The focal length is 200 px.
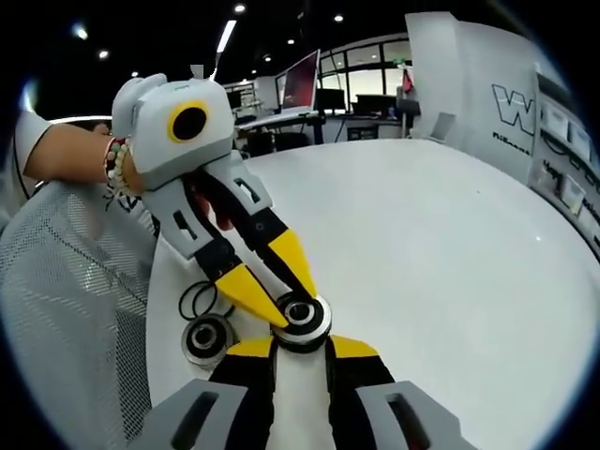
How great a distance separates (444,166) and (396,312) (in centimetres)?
53.5

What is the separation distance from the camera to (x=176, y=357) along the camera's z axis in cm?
11.1

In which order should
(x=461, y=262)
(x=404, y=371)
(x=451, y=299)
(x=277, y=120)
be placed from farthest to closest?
(x=277, y=120), (x=461, y=262), (x=451, y=299), (x=404, y=371)

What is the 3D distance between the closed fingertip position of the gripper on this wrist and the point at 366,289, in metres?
0.062

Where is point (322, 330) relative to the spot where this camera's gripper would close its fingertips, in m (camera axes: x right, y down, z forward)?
(0.009, -0.005, -0.011)

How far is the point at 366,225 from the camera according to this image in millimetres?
229

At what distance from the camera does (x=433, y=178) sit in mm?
355

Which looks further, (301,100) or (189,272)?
(301,100)

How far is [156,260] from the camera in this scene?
20.5 cm

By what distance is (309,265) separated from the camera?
18.5 centimetres

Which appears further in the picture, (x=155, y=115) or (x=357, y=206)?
(x=357, y=206)

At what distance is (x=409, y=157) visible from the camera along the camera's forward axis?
0.491 meters

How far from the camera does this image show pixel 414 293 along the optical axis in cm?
14.7

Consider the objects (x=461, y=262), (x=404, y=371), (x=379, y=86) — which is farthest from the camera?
(x=379, y=86)

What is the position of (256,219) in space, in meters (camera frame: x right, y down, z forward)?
(-0.031, -0.013, 0.130)

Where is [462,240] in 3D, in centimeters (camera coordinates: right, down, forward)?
(20.4, 0.1, 19.3)

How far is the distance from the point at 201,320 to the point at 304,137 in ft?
7.202

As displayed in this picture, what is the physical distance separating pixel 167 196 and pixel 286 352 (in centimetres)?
13.1

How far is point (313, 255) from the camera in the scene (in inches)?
7.68

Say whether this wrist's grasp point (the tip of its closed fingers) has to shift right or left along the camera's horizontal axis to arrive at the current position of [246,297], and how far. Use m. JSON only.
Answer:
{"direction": "left", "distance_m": 0.036}

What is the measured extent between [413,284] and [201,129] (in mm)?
199

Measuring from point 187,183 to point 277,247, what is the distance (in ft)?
0.260

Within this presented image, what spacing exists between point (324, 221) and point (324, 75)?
4.620 m

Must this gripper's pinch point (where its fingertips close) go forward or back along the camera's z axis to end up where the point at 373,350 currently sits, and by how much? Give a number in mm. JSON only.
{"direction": "back", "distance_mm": 41}

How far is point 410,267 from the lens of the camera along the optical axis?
171mm

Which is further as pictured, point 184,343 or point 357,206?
point 357,206

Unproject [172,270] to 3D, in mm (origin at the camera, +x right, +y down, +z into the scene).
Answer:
(-148, 35, 188)
